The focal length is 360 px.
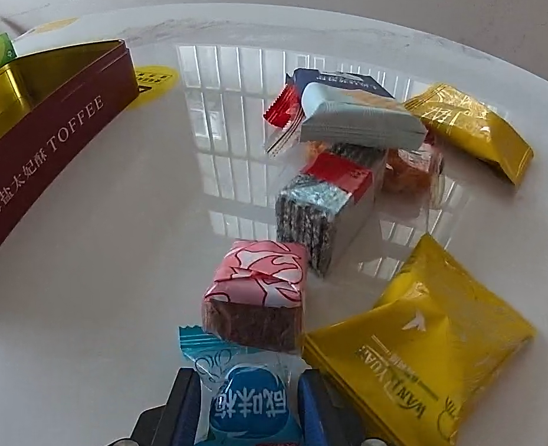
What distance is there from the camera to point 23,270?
16.1 cm

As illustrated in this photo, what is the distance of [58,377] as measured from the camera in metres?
0.123

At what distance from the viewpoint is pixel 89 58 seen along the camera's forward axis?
273 mm

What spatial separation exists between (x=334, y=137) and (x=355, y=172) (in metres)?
0.018

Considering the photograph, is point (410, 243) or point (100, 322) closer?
point (100, 322)

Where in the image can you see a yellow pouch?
[420, 358]

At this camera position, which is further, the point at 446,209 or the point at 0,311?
the point at 446,209

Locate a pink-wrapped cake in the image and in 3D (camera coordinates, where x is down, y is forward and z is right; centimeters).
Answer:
(258, 293), at (2.2, 11.3, -0.5)

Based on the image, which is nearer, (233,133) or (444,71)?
(233,133)

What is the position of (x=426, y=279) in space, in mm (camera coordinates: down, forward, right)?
(21, 140, 63)

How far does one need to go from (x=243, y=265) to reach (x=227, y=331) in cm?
2.4

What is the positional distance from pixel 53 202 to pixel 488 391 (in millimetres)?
252

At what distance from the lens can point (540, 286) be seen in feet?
0.508

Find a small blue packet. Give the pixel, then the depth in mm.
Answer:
(246, 405), 94 mm

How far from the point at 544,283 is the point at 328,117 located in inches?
5.67

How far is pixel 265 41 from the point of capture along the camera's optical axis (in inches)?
14.45

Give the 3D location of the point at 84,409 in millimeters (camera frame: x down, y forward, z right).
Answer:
(71, 114, -75)

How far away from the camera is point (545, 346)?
0.132 m

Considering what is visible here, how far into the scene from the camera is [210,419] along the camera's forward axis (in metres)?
0.093

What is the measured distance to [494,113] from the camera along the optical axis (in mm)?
223

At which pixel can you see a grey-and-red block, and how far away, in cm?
(320, 210), 13.7 cm
